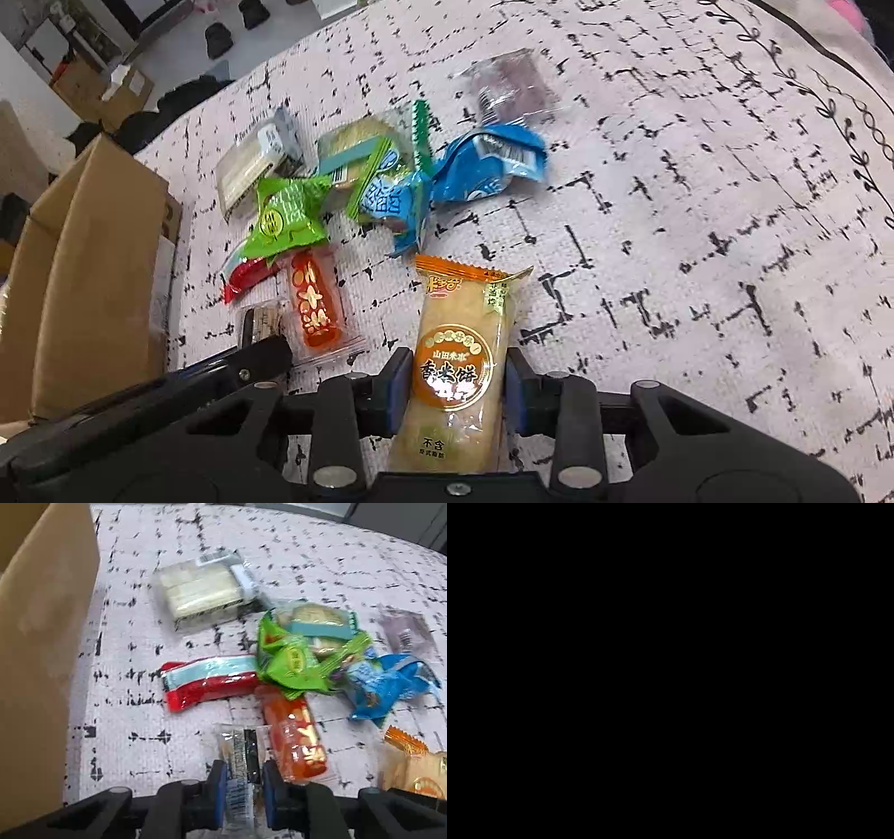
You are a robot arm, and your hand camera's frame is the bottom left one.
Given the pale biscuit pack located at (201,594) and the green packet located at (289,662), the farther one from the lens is the pale biscuit pack.
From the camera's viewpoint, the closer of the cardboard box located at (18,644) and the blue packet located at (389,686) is the cardboard box.
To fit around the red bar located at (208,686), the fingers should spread 1.0 inches.
